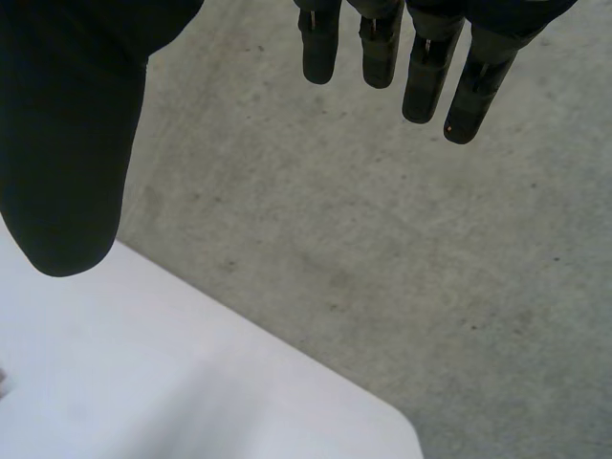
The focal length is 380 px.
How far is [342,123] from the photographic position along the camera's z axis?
629 mm

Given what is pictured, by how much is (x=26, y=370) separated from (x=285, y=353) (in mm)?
397

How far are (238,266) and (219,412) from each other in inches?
10.90

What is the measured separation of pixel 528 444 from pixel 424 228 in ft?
1.499

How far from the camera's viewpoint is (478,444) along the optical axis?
704mm

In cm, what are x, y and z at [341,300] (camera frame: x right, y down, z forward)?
(7.1, 13.4, 68.3)

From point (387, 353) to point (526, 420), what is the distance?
283 mm

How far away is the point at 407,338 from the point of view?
2.242ft

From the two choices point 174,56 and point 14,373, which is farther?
point 174,56

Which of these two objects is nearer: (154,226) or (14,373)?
(14,373)

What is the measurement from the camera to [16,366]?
0.370 m

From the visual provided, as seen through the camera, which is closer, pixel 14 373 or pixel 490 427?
pixel 14 373

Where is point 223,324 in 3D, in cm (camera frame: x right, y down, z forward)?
(-13.6, 16.8, 64.5)

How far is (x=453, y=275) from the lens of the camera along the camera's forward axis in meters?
0.655

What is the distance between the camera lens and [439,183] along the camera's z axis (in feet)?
2.071

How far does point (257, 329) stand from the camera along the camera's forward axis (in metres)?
0.693

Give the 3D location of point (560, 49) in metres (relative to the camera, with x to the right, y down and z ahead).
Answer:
(0.400, -0.275, 0.578)

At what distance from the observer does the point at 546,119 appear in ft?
1.961

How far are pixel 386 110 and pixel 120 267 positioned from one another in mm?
514

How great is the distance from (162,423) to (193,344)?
15.2cm

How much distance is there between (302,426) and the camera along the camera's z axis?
0.527m
